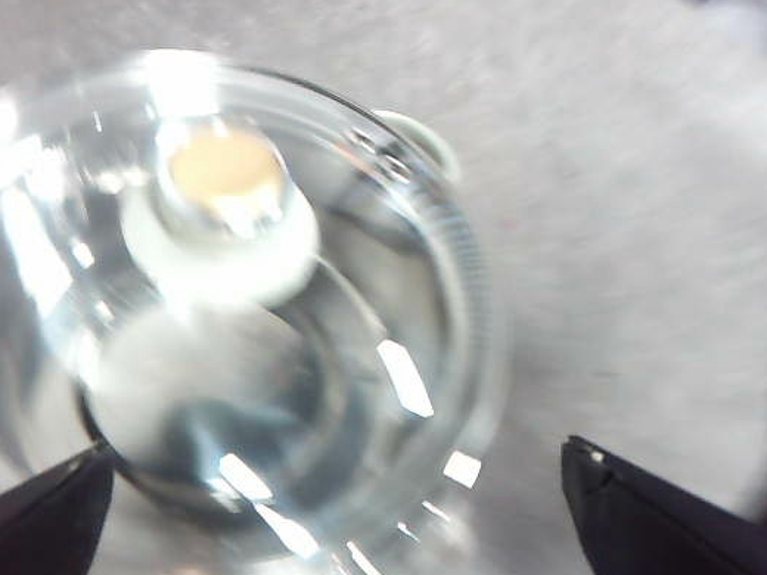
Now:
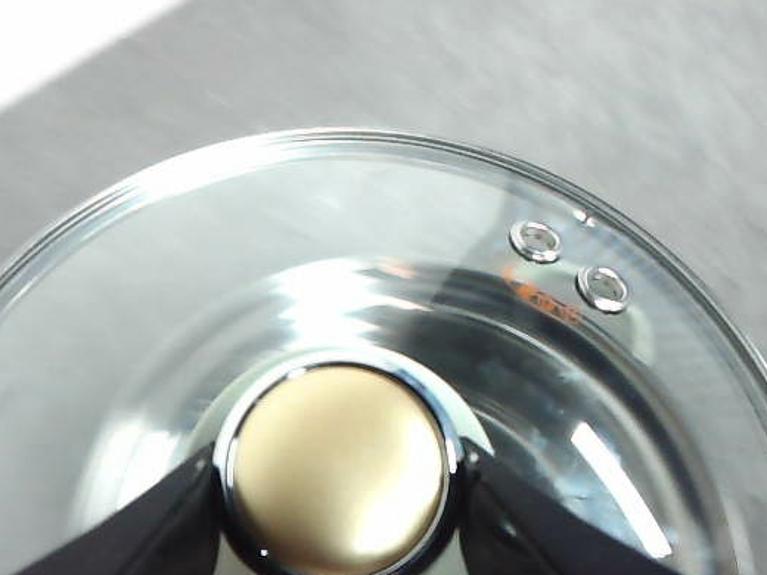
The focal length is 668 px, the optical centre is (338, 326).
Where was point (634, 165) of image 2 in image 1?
[475, 87]
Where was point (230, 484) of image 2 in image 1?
moved
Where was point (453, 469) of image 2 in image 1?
moved
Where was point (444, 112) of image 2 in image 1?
[315, 14]
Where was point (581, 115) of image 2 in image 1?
[436, 39]
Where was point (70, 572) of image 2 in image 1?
on the gripper
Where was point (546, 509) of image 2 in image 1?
on the gripper
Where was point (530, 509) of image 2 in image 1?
on the gripper
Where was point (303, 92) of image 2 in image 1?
out of view
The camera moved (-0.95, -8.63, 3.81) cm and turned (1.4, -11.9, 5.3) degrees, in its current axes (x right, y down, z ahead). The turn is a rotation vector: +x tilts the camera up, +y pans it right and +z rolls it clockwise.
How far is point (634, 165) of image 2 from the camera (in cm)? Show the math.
Same point in image 1: (475, 87)
Lens distortion: small
Corrected for the turn = (475, 87) rotated by (-1.4, 11.9, -5.3) degrees = (602, 72)
Disparity in y = 72 - 165 = -93 px
Pixels from centre = 72 - 326 = -254 px
Depth = (focal length * move down - pixels from centre * move ahead) / disparity = (668 * (-8.63) - (-254) * 3.81) / (-93) = (-5764.84 - (-967.74)) / (-93) = -4797.1 / (-93) = 51.6 cm
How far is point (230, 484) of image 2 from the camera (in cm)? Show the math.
Same point in image 1: it moved, so can't triangulate
Depth ≈ 11.2 cm
